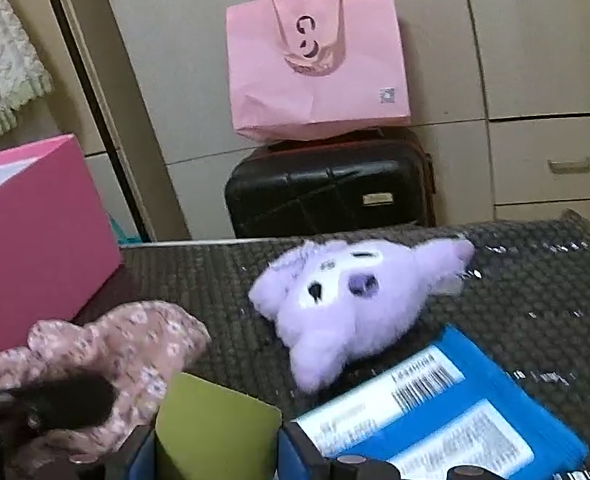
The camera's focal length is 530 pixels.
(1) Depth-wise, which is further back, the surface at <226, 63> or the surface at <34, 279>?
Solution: the surface at <226, 63>
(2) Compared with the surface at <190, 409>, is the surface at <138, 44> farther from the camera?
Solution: yes
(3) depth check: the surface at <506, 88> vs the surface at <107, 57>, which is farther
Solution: the surface at <107, 57>
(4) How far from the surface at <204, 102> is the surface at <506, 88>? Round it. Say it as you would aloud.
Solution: sixty-one centimetres
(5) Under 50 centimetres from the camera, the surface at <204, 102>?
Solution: no
